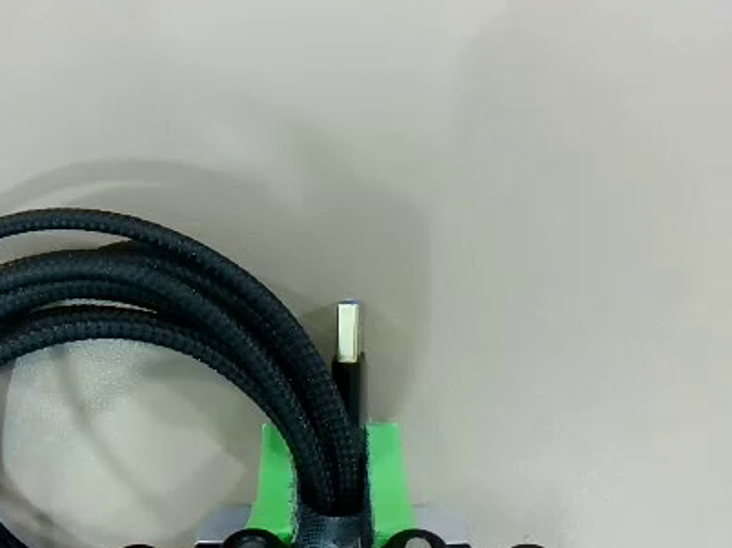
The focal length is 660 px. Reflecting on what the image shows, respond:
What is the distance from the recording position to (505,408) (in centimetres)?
15.8

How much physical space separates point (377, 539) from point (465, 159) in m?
0.08

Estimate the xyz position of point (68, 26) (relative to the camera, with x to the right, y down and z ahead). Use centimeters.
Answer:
(-6.5, -5.6, 12.9)

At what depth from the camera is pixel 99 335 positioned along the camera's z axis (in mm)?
125

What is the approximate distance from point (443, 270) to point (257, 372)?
4.9 cm

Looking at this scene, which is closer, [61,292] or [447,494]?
[61,292]

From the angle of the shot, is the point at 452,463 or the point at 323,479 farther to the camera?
the point at 452,463

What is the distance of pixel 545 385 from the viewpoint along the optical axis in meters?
0.16

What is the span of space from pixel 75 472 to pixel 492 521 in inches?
4.39

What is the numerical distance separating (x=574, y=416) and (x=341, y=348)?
6.4 cm

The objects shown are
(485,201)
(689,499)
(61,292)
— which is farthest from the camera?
(689,499)

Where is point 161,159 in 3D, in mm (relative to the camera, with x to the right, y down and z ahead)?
(-44, -25, 138)

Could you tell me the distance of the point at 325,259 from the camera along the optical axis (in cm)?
14.6

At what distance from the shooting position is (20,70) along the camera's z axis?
0.13 m

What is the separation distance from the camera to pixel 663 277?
153mm

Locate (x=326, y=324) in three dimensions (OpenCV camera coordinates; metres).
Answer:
(-0.009, 0.012, 0.150)

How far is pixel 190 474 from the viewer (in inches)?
6.18

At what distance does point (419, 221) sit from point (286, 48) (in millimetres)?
47

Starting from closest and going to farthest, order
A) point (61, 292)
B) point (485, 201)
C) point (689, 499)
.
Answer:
point (61, 292) → point (485, 201) → point (689, 499)

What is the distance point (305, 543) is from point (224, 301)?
5.4 centimetres

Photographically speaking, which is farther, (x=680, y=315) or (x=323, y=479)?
(x=680, y=315)

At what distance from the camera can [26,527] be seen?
158mm

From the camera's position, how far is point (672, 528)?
17.3 centimetres
